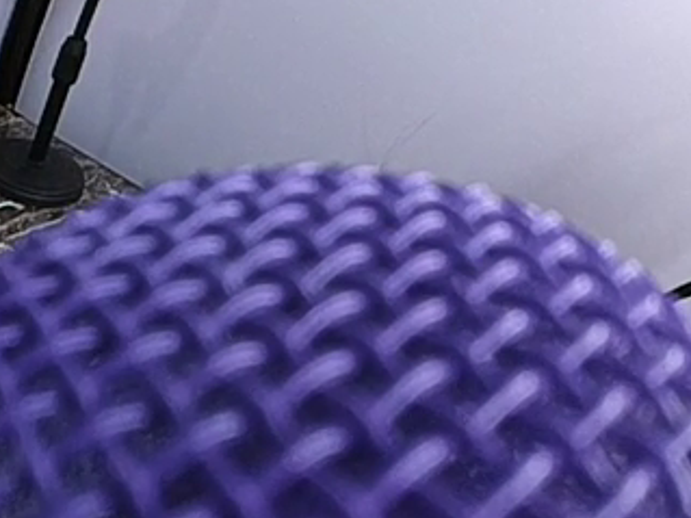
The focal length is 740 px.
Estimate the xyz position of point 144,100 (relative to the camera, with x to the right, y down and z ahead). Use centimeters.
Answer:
(-23.0, -18.5, 82.8)

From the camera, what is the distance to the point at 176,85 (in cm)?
81.1

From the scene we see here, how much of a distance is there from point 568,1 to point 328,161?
303 millimetres

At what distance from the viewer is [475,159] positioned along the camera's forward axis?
0.756m

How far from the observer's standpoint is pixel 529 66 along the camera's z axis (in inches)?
27.95

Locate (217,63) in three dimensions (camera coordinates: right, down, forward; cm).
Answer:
(-13.7, -21.5, 79.1)

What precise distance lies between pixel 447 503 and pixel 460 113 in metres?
0.730

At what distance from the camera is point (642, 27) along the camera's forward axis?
2.188 feet

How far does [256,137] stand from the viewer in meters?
0.809

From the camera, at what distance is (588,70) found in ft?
2.284

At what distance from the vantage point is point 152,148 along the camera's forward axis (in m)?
0.845

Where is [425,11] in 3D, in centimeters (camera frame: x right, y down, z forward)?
(8.2, -24.7, 71.8)

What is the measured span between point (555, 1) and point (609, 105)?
115 millimetres

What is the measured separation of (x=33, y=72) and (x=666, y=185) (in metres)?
0.736

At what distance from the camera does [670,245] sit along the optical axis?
73.0 cm

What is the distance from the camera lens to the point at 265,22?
761 millimetres
